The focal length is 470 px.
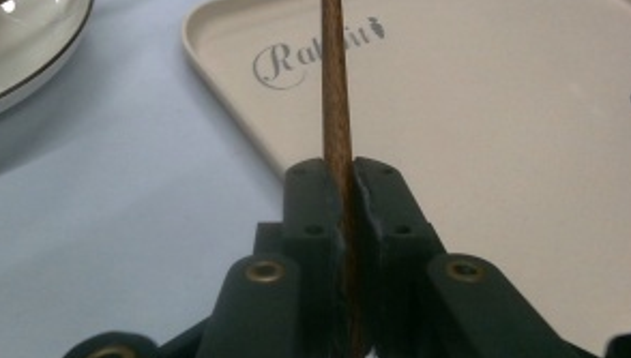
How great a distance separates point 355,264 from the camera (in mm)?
93

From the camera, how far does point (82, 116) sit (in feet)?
0.679

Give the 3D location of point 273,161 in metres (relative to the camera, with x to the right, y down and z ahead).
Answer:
(-0.019, -0.008, 0.214)

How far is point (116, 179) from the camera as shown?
0.194 metres

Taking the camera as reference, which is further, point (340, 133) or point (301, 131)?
point (301, 131)

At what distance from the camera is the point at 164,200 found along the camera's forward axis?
0.638ft

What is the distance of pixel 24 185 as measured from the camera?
0.598 ft

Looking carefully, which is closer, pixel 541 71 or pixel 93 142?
pixel 93 142

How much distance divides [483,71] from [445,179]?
9.9 centimetres

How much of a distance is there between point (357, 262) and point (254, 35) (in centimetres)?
20.2

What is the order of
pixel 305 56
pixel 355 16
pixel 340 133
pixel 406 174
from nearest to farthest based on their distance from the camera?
pixel 340 133
pixel 406 174
pixel 305 56
pixel 355 16

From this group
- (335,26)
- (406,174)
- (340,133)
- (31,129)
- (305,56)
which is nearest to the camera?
(340,133)

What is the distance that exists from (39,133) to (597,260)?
268 mm

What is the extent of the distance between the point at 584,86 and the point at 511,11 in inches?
3.05

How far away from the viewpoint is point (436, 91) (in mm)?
275

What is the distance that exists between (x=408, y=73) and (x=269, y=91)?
88 millimetres

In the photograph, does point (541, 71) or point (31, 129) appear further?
point (541, 71)

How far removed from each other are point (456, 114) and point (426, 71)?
35 millimetres

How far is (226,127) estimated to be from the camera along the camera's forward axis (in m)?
0.224

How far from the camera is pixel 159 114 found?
21.9 cm

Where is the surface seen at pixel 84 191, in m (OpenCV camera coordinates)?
(-0.095, 0.005, 0.187)

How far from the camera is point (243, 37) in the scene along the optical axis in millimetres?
261

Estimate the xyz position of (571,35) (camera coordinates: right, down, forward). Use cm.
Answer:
(19.0, -10.7, 35.1)
